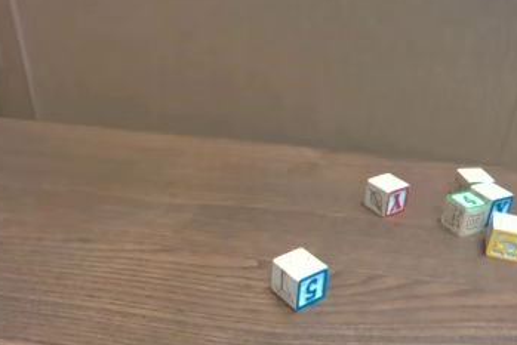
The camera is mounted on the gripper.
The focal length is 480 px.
3.5 cm: is the smooth butterfly cube at (298, 271) wider than that?
Answer: yes
Compare the depth of the yellow cube at (510, 228) and the smooth butterfly cube at (298, 271). Which is farther?
Answer: the yellow cube
If you stretched a string from the smooth butterfly cube at (298, 271) straight to the yellow cube at (510, 228), how long would it be?
Answer: 19.9 cm
